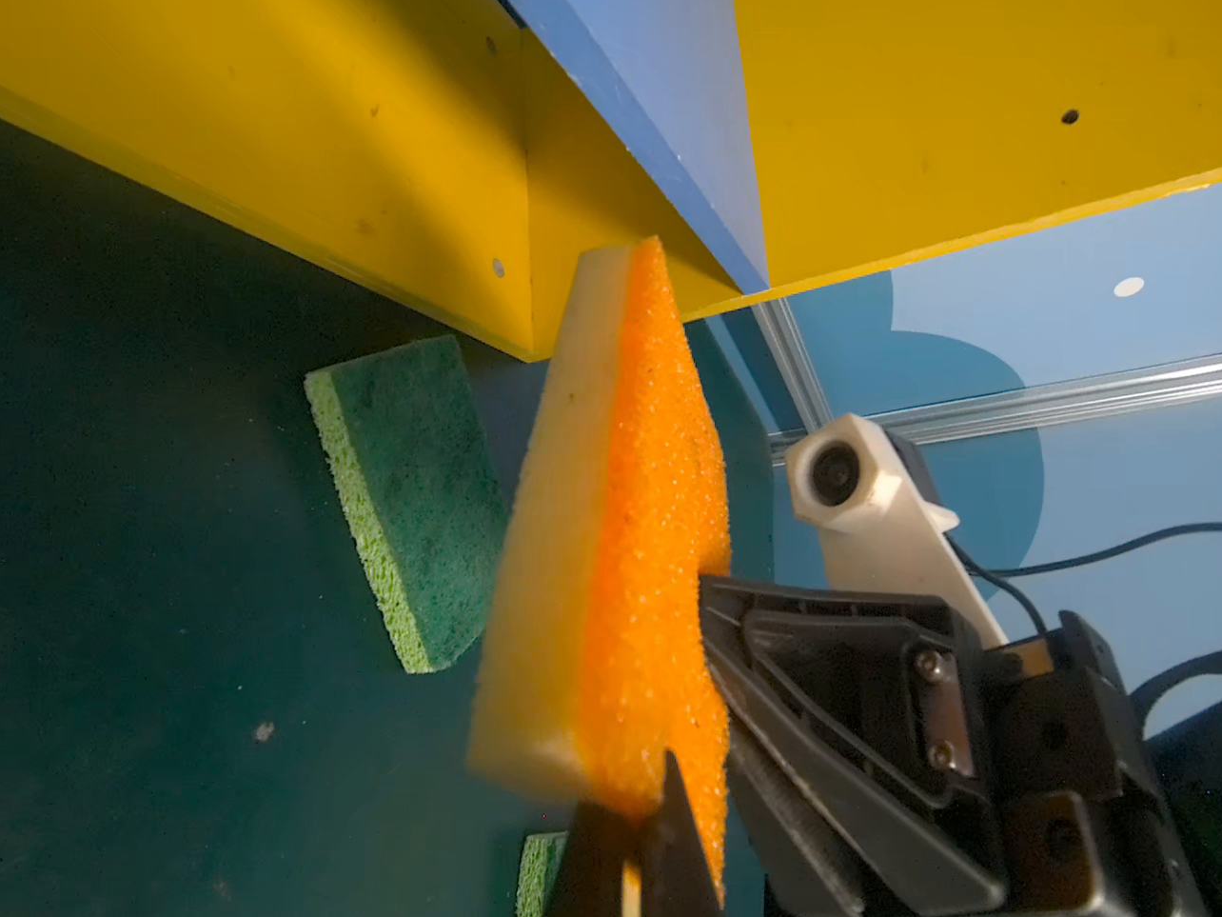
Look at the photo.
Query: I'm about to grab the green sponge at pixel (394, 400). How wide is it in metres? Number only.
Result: 0.067
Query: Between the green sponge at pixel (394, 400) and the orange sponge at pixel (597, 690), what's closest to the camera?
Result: orange sponge
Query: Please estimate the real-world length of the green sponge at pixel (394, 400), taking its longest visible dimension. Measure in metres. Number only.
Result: 0.114
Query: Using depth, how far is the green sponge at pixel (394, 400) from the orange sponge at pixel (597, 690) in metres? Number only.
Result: 0.191
